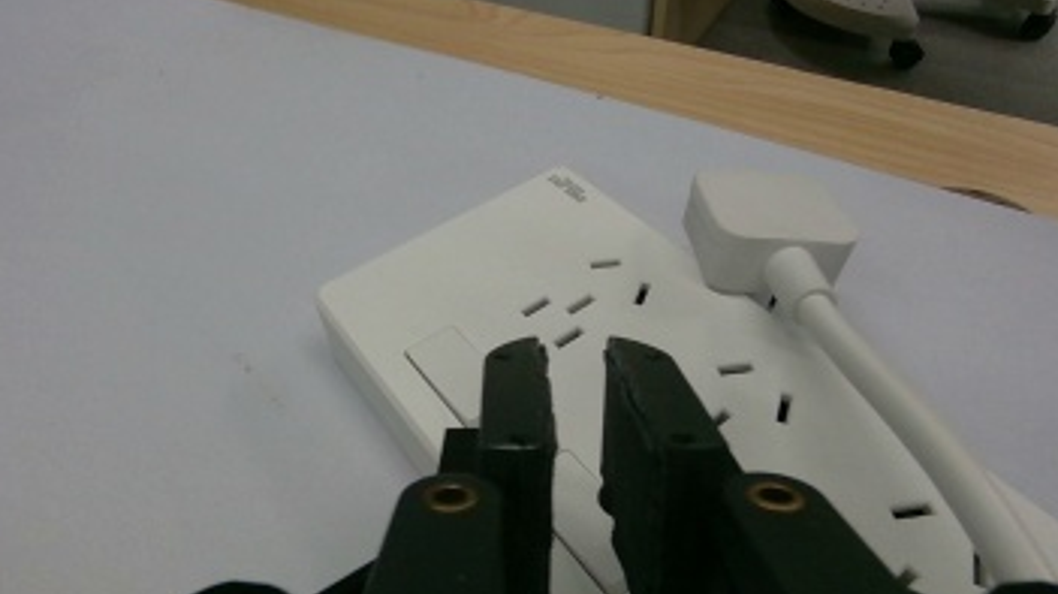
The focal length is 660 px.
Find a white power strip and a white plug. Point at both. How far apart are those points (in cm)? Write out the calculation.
White power strip: pixel (586, 284), depth ≈ 16.5 cm
White plug: pixel (770, 215), depth ≈ 15.7 cm
Gap in the image plane ≈ 4.6 cm
Depth gap = 16.5 − 15.7 = 0.8 cm
Total distance = √(gap in the image plane² + depth gap²) = √(4.6² + 0.8²) = 4.7 cm
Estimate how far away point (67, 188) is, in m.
0.246
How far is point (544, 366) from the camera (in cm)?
9.6
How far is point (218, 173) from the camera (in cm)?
24.7
